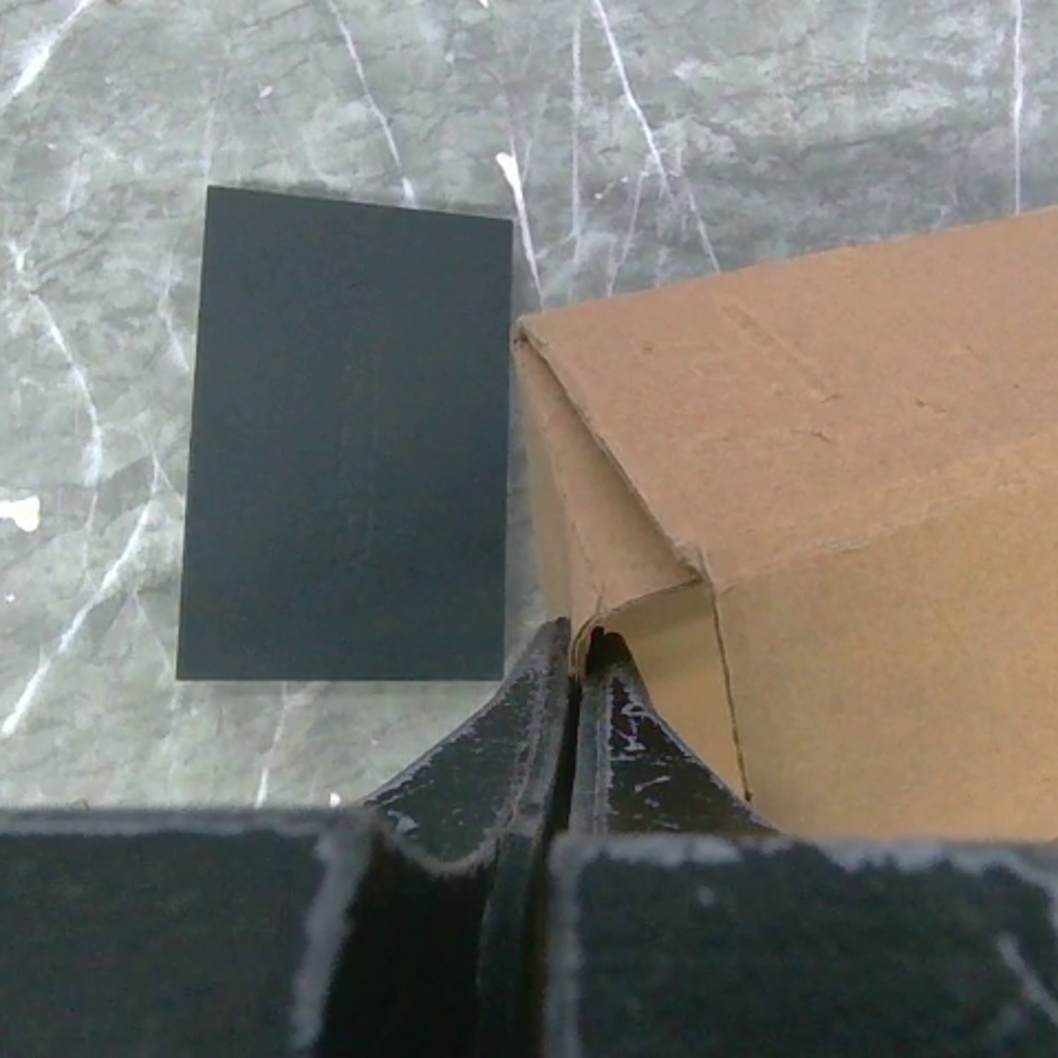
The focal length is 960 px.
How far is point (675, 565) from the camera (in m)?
0.108
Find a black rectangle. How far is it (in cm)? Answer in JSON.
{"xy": [347, 417], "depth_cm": 30.8}
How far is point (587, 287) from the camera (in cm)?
36.1
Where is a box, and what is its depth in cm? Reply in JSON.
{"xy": [1048, 505], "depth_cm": 11.1}
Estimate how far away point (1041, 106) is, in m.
0.428
